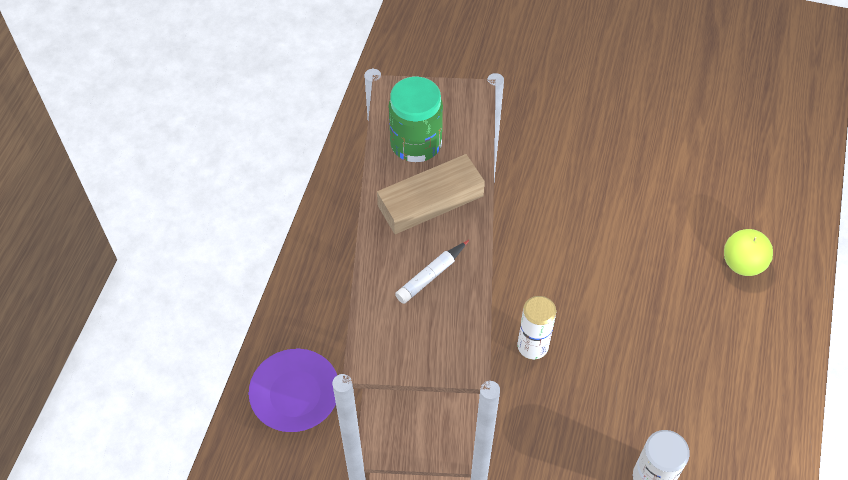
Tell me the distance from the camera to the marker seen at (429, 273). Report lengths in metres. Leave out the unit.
1.24

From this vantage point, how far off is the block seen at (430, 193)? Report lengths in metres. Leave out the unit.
1.28

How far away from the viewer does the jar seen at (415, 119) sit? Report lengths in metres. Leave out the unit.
1.27

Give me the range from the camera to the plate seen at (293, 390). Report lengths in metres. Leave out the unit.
1.77

